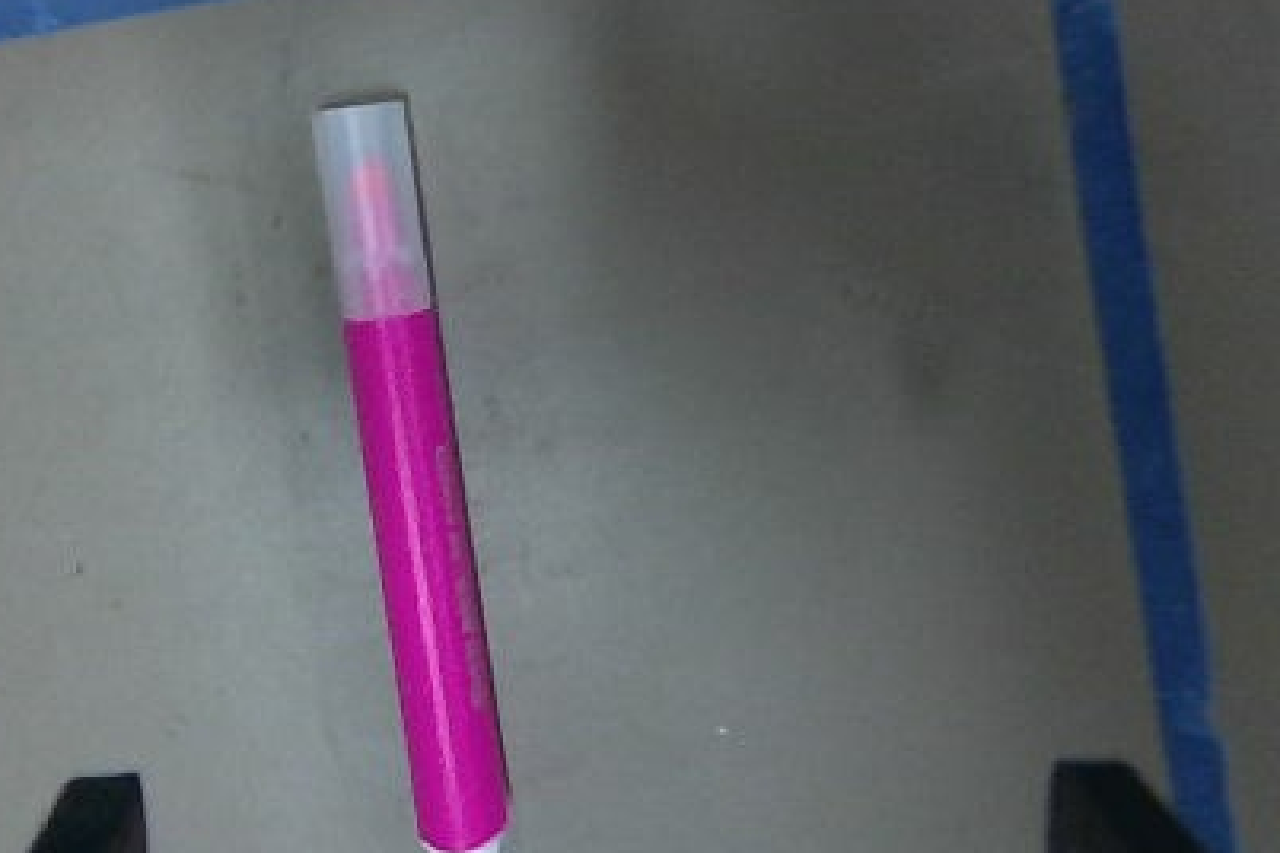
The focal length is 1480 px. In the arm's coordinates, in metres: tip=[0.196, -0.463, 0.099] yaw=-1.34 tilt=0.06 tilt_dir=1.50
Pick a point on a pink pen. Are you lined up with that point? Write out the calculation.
Pink pen: at (361, 141)
Going straight down, the gripper lands at: (579, 547)
Gap right in the picture ~ -0.035 m
Gap up in the picture ~ 0.071 m
Picture right, in the arm's axes = (cos(yaw), sin(yaw)) = (cos(-1.34), sin(-1.34)) = (0.229, -0.973)
Picture up, in the arm's axes = (-sin(yaw), cos(yaw)) = (0.973, 0.229)
Move = gap right * picture right + gap up * picture up = -0.035 * (0.229, -0.973) + 0.071 * (0.973, 0.229) = (0.061, 0.050) m
Goal = tip + move = (0.196, -0.463) + (0.061, 0.050) = (0.257, -0.413) m
Distance to move = sqrt(0.061**2 + 0.050**2) = 0.079 m
Lined up (within 0.02 m)? 0.079 >= 0.02, so no
